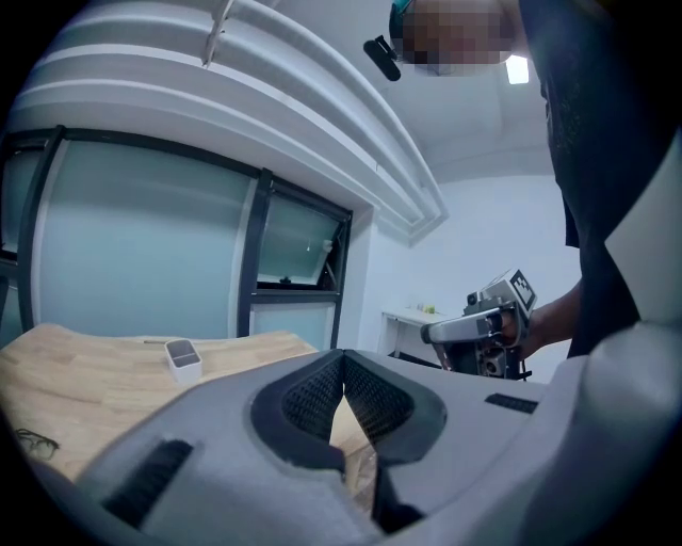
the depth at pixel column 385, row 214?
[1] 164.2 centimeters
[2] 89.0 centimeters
1
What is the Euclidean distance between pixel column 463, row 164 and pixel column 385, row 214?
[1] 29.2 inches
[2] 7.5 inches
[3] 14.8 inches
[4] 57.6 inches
4
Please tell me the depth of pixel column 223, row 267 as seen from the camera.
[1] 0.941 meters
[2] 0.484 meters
1
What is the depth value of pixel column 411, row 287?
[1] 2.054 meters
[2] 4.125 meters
1
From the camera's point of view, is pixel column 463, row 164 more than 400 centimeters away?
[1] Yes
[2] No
2
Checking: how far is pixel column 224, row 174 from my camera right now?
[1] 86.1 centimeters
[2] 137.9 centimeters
1
